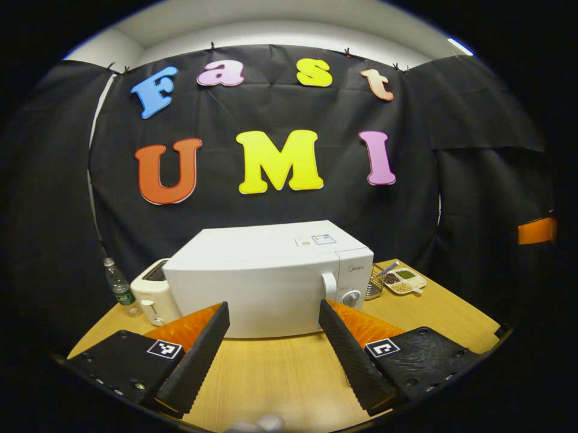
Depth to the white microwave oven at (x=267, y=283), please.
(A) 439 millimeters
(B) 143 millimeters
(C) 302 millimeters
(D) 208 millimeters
(C)

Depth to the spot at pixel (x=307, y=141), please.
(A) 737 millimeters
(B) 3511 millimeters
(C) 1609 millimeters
(A)

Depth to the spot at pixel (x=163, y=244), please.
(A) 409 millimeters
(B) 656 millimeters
(B)

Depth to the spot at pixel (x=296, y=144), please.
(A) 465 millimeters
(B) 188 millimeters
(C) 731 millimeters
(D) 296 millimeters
(C)

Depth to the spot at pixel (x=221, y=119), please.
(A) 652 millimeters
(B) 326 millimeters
(A)

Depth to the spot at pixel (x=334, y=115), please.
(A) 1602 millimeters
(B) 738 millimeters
(B)

